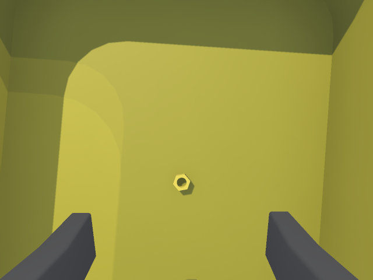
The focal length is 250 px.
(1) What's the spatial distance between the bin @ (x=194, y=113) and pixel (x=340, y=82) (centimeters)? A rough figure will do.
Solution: 9 centimeters.
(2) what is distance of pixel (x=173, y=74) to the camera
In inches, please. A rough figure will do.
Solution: 7 inches.
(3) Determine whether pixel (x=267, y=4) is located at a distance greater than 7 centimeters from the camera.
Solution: Yes.
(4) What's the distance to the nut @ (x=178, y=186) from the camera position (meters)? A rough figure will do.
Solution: 0.16 meters.
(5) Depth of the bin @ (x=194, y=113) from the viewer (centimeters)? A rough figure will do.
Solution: 17 centimeters.
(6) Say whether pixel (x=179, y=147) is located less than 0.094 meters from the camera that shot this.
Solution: No.
